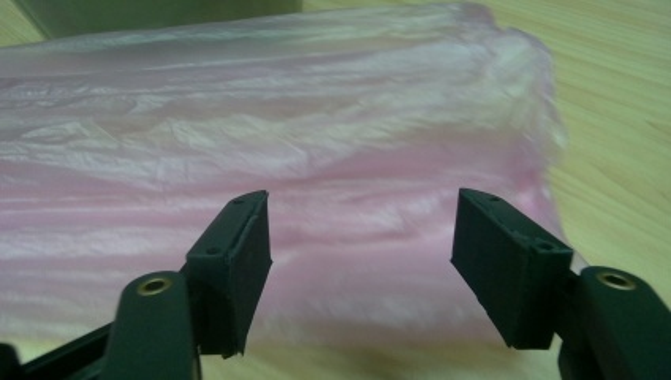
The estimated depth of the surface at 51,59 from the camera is 21.3 centimetres.
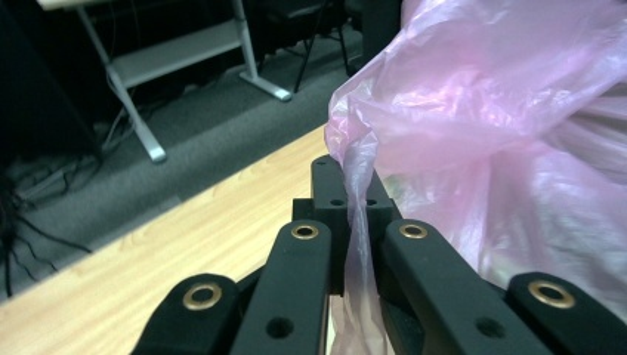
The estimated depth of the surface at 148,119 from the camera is 185.0 centimetres.
